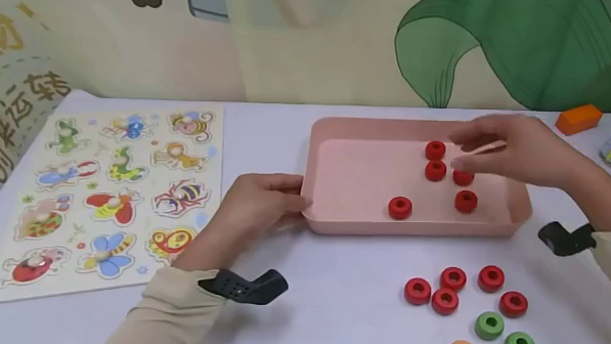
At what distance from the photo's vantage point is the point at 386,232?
1.882ft

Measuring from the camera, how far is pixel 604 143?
62.9 cm

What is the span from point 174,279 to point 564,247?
14.05 inches

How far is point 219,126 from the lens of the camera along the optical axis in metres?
0.698

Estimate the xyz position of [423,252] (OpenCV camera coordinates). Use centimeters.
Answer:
(13.5, 10.4, 54.3)

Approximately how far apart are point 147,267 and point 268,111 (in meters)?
0.285

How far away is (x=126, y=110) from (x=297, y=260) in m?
0.363

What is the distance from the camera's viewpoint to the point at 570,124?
25.74 inches

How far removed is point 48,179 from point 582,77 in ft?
2.337

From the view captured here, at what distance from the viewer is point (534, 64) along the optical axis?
633mm

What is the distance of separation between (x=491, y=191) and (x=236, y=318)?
13.48 inches

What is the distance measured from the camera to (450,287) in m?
0.491

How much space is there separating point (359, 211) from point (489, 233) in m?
0.161

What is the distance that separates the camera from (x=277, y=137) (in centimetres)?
66.9

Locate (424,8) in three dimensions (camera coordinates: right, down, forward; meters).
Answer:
(0.148, -0.229, 0.590)

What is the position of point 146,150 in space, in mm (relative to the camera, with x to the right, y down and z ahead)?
(-198, -31, 675)

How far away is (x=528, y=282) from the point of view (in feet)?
1.637

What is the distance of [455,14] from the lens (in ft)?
1.937
